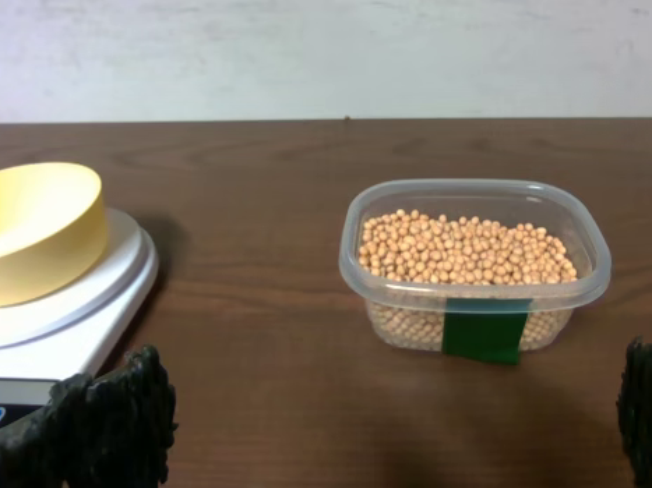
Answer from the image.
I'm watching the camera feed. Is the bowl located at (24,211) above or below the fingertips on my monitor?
above
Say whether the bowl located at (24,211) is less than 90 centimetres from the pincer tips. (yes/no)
yes
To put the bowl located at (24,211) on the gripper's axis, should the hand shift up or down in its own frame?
down
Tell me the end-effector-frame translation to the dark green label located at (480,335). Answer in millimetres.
56 millimetres to the right; 99 millimetres down; 154 millimetres forward
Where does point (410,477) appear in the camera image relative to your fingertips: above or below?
below
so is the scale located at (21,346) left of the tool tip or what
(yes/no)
yes
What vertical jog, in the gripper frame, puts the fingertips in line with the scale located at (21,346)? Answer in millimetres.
111 millimetres down
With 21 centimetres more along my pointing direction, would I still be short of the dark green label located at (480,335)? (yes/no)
no
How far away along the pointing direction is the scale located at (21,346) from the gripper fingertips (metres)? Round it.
around 0.15 metres
